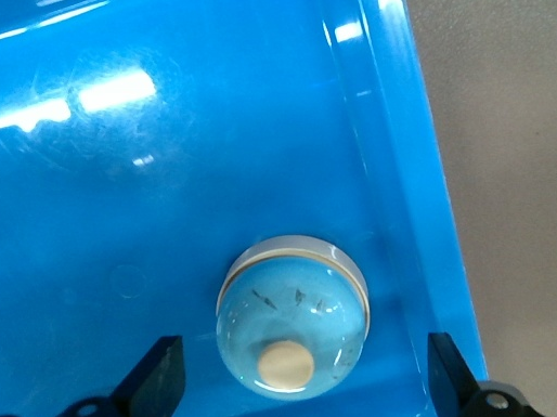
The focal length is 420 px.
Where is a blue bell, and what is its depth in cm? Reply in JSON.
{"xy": [292, 318], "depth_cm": 14.5}
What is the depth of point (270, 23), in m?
0.150
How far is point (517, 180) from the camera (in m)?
0.171
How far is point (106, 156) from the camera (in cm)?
16.6
